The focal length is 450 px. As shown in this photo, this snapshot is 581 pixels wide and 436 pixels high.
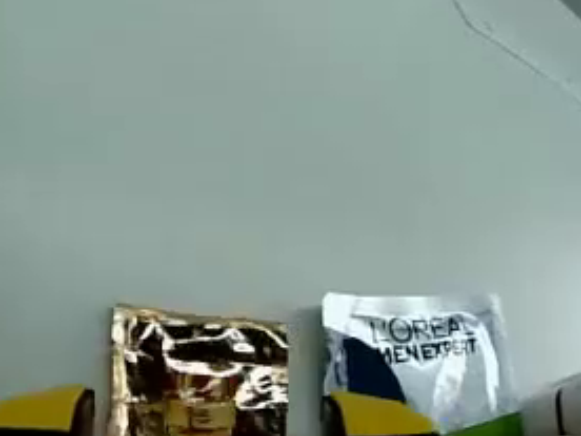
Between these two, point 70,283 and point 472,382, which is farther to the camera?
point 472,382

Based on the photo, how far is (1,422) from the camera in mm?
73

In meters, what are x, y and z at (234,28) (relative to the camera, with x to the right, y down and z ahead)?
(-0.028, -0.105, 0.231)

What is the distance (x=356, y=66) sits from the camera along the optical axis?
266mm

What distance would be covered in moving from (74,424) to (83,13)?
19.2 centimetres

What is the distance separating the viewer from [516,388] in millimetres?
210

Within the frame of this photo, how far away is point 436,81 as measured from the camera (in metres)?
0.308

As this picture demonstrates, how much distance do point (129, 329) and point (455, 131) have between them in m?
0.244

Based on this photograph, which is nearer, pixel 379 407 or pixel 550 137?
pixel 379 407

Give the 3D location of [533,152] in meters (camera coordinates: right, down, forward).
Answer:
(0.213, -0.052, 0.341)

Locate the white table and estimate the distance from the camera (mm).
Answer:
(217, 51), 216 mm

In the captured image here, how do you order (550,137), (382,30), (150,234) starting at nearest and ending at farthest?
(150,234), (382,30), (550,137)

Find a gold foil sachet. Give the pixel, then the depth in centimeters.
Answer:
[198, 401], 13.5 centimeters

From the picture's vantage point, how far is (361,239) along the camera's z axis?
0.201 metres

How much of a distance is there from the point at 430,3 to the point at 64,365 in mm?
429

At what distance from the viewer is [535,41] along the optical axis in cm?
54.2

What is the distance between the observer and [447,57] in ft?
1.113

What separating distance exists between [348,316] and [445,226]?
0.093 metres

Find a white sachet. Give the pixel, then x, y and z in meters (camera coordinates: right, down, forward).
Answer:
[419,348], at (0.058, 0.056, 0.182)

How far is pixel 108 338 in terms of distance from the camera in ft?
0.435
